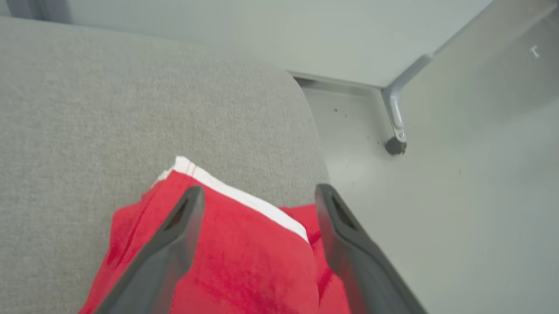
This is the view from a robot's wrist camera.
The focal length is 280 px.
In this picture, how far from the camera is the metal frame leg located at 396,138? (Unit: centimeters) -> Looks like 109.6 cm.
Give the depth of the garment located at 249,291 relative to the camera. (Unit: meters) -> Roughly 0.179 m from the viewpoint.
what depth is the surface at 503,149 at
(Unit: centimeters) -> Roughly 140.1 cm from the viewpoint.
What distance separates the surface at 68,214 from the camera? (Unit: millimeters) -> 201 mm, roughly.
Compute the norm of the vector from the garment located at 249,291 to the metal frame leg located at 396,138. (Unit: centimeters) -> 103.5 cm
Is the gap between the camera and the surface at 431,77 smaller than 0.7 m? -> nope
